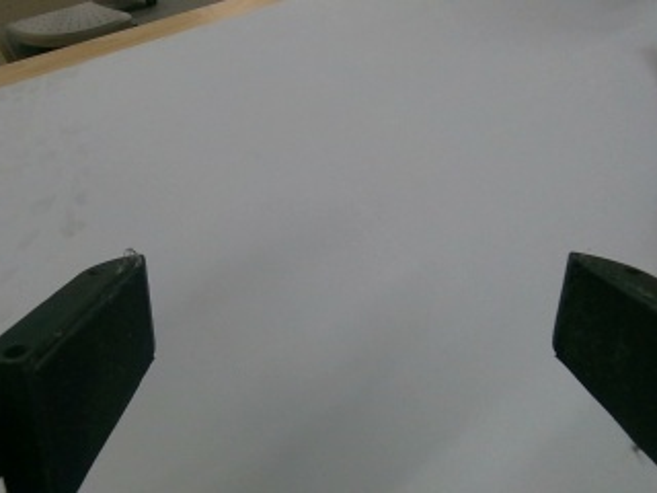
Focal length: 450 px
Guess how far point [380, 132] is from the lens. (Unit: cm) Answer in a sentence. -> The range from the camera to point [380, 132] is 26.9 centimetres.
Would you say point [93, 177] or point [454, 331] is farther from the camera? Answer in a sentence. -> Measured from the camera, the farther of point [93, 177] and point [454, 331] is point [93, 177].
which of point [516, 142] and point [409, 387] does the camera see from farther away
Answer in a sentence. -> Between point [516, 142] and point [409, 387], the one lying at greater depth is point [516, 142].
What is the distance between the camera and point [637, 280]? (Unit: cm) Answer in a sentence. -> In camera coordinates, point [637, 280] has a depth of 8.0 centimetres.
